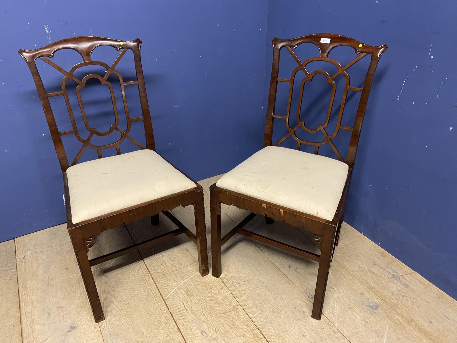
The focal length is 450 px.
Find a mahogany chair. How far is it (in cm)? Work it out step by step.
Pixel: (299, 170)
Edges: (219, 276), (338, 35)
Apparent size = √((338 − 219)² + (276 − 35)²) = 269 px
Actual size ≈ 100.3 cm
Distance from the camera = focal length × actual size / apparent size = 450 × 100.3 / 269 = 167.8 cm
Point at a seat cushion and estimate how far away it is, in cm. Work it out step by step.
Pixel: (290, 180)
Edges: (224, 174), (343, 187)
Apparent size = √((343 − 224)² + (187 − 174)²) = 120 px
Actual size ≈ 43.9 cm
Distance from the camera = focal length × actual size / apparent size = 450 × 43.9 / 120 = 164.6 cm
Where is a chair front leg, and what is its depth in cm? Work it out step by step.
Pixel: (86, 272)
Edges: (73, 227), (100, 321)
Apparent size = √((100 − 73)² + (321 − 227)²) = 98 px
Actual size ≈ 34.2 cm
Distance from the camera = focal length × actual size / apparent size = 450 × 34.2 / 98 = 157.0 cm
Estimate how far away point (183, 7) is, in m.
2.090
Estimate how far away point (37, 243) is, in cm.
207.8
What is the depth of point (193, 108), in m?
2.348
